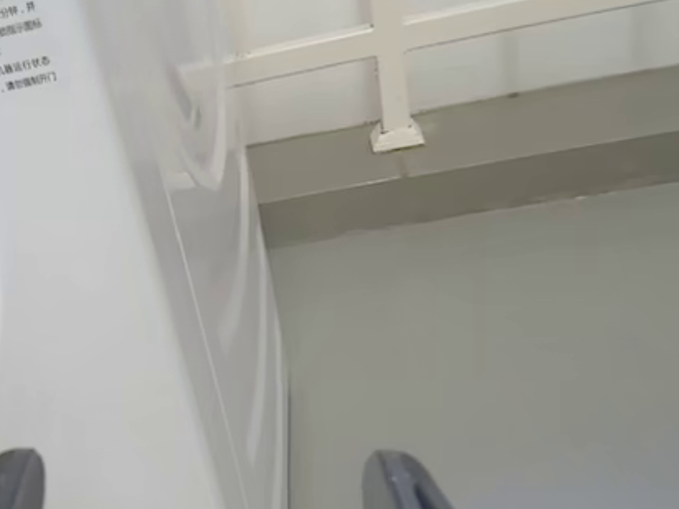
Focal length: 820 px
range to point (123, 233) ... 0.340 meters
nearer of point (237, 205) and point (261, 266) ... point (237, 205)
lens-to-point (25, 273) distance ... 0.346 meters
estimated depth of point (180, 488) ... 0.409 meters
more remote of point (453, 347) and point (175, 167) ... point (453, 347)
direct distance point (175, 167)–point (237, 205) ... 0.213 meters
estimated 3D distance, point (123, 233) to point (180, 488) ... 0.149 meters
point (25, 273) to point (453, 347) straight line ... 0.624 meters
